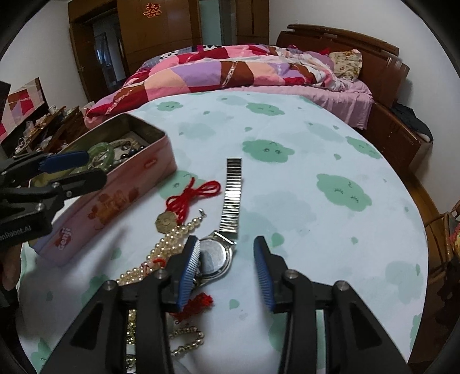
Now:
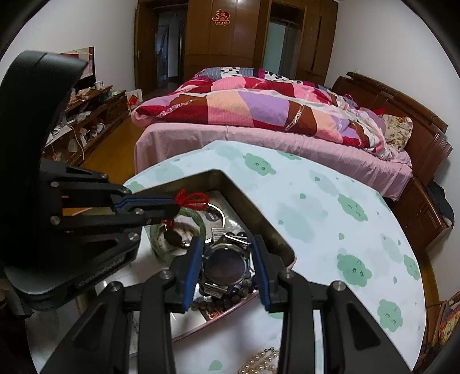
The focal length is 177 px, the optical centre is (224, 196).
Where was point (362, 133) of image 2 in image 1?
[306, 71]
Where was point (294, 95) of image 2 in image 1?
[228, 56]
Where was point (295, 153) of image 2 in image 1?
hidden
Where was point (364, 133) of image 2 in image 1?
[309, 72]
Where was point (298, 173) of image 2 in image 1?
[205, 100]
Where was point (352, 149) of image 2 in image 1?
[297, 87]
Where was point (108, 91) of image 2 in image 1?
[62, 112]
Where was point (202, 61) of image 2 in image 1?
[143, 55]
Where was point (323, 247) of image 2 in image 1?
[223, 139]
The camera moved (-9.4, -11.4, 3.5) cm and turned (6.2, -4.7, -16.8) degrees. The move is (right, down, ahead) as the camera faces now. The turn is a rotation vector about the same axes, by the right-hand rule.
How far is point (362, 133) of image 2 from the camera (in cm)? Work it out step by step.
Same point in image 1: (306, 71)
Lens distortion: too large to triangulate
Depth by eye: about 83.5 cm
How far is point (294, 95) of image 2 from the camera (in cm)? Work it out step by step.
Same point in image 1: (228, 56)
Lens distortion: too large to triangulate
Depth by eye: about 91.5 cm
